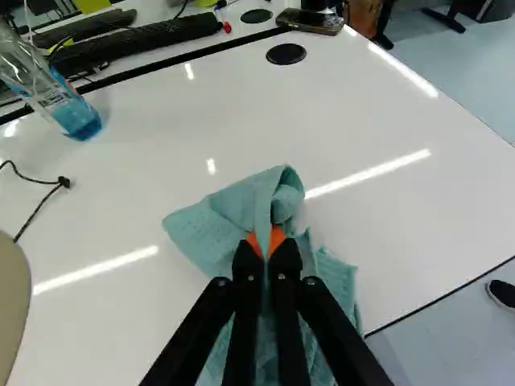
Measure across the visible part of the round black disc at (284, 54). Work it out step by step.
Real size ≈ 8.8 cm
Endpoints: (266, 54), (306, 54)
Size in the image = 306 - 266 = 40 px
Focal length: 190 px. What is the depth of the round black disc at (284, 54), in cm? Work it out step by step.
Distance = focal length · real size / size in the image = 190 · 8.8 / 40 = 41.8 cm
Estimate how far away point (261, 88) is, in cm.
37.5
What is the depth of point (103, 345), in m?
0.187
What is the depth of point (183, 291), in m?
0.209
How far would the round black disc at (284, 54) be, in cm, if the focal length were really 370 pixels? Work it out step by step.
Distance = focal length · real size / size in the image = 370 · 8.8 / 40 = 81.4 cm
